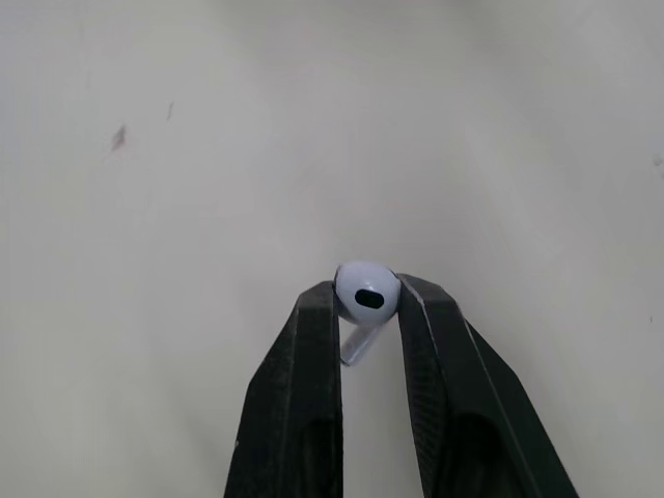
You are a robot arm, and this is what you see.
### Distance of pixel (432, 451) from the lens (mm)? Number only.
67

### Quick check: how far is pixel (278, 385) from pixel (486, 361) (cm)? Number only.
3.5

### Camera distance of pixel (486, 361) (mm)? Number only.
68

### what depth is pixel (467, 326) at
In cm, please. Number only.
7.4

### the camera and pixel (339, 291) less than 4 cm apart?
No

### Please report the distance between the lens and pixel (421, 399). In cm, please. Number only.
7.3

